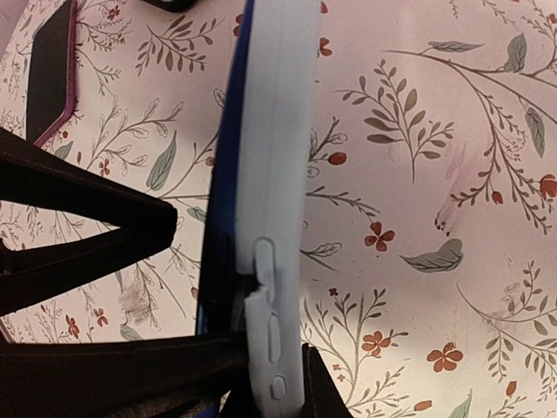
sensor-to-point [397, 353] distance - 119 millimeters.
depth to point [370, 145] - 123 millimeters.
point [150, 100] camera range - 158 millimeters.
